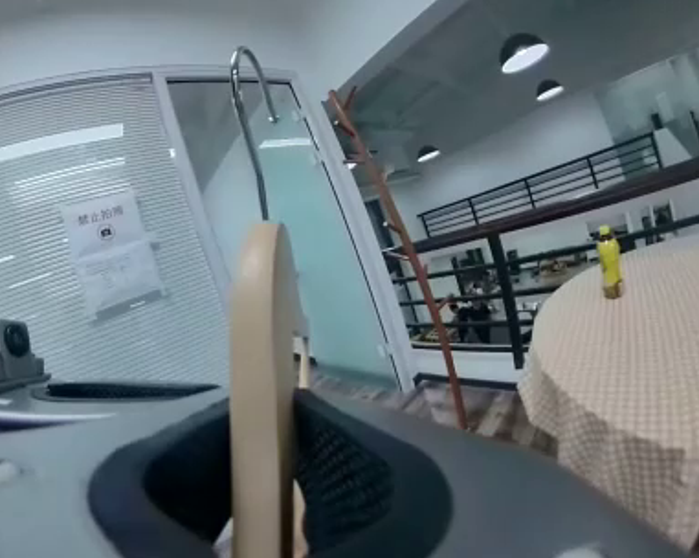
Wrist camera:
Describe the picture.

A tilted indoor view shows a grey surface with a dark-rimmed opening and a tan upright piece in front, with a glass partition, a wooden coat stand, a cloth-covered table and black railings beyond.

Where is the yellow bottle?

The yellow bottle is on the table with the checkered cloth.

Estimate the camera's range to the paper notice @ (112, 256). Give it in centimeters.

86.3 cm

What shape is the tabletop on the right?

Round

